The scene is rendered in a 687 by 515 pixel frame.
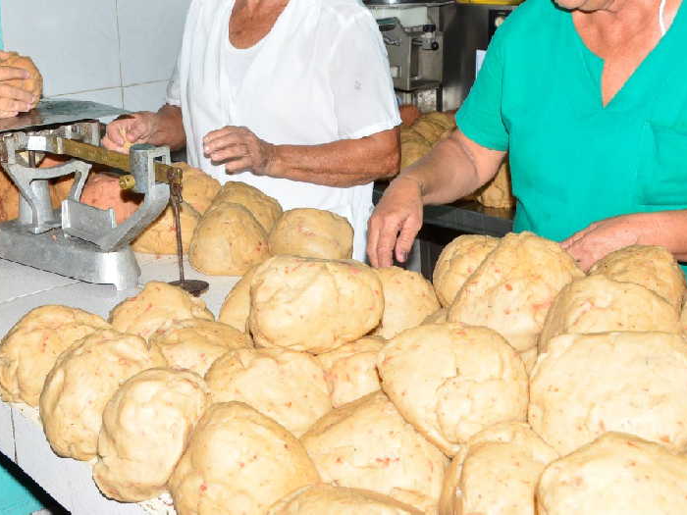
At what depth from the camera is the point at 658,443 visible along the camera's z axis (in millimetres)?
1104

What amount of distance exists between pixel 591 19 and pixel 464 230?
1.86 m

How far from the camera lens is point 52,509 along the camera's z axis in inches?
120

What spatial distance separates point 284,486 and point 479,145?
1.71 metres

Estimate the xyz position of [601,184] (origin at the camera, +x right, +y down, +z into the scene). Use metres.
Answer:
(0.73, -0.21, 2.32)

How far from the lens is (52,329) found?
1772mm

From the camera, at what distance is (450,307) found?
1620mm

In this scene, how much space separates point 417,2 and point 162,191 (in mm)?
3127

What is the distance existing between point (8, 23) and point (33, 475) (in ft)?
10.5

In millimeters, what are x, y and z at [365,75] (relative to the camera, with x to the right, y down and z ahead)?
(82, -676, 3032)

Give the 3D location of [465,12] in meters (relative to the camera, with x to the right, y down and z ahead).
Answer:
(0.73, -1.47, 4.90)

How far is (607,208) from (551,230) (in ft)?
0.68

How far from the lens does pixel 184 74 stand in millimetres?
3499

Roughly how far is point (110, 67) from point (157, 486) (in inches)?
152

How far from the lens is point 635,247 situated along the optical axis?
168cm

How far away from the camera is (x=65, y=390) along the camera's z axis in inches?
60.0

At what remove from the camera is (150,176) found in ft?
7.11

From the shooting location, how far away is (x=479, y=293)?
5.11 feet

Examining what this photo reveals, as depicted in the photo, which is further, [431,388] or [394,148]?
[394,148]

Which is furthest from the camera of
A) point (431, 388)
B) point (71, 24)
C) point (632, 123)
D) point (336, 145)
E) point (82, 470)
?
point (71, 24)

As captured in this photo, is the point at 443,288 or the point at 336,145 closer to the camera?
the point at 443,288

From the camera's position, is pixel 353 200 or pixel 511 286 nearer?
pixel 511 286

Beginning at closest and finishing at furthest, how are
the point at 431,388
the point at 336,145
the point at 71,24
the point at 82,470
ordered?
the point at 431,388 < the point at 82,470 < the point at 336,145 < the point at 71,24
